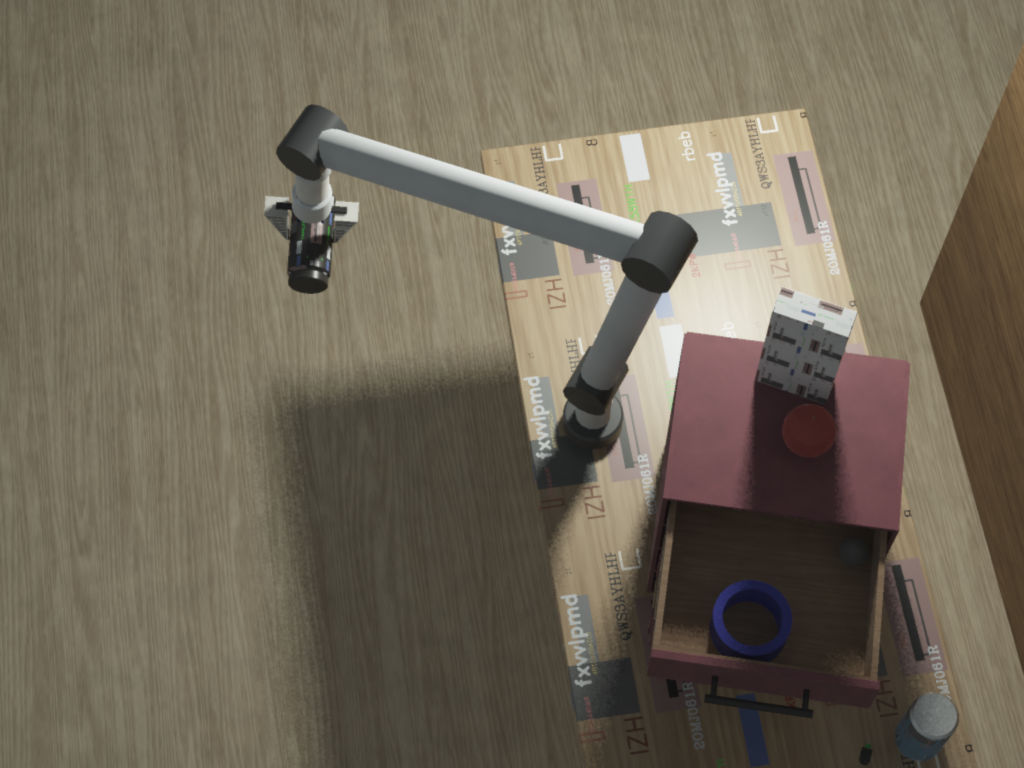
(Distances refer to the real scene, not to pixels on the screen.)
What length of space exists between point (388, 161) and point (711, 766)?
95.0 centimetres

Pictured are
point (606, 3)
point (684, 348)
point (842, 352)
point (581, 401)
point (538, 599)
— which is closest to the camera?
point (842, 352)

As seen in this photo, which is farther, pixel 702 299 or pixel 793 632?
pixel 702 299

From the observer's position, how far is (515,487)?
3643 millimetres

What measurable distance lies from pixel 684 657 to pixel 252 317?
1.75 metres

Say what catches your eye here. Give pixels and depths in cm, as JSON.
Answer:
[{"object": "box", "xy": [804, 345], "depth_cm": 232.8}]

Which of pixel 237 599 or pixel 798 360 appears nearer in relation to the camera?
pixel 798 360

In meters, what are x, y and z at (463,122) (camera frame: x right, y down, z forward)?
(-0.105, -0.565, 4.018)

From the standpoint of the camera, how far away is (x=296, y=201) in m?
2.63

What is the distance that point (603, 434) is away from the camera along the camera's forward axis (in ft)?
9.13

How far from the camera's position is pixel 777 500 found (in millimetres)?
2384

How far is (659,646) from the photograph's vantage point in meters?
2.39

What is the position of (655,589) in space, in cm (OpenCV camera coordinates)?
(20.4, 29.2, 263.9)

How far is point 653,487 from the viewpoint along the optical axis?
2.78 meters

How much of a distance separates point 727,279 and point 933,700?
764 millimetres

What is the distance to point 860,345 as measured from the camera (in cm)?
288.4

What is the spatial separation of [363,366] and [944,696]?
159.6cm

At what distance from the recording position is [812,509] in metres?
2.38
